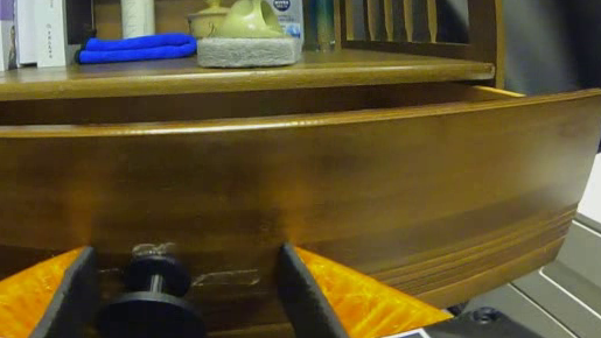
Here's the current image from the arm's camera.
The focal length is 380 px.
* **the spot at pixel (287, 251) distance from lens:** 0.150 meters.
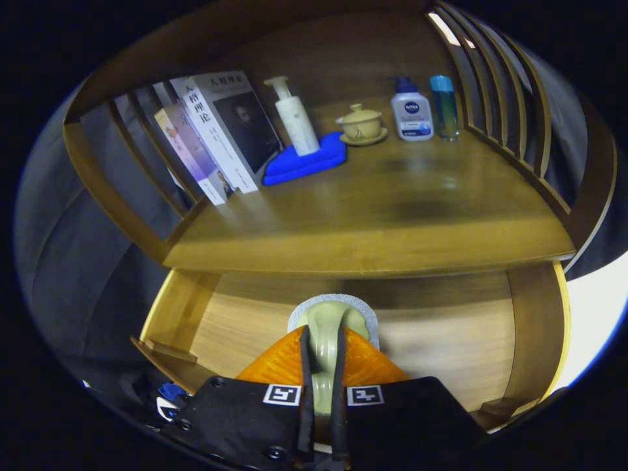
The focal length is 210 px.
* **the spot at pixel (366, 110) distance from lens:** 0.298 meters.
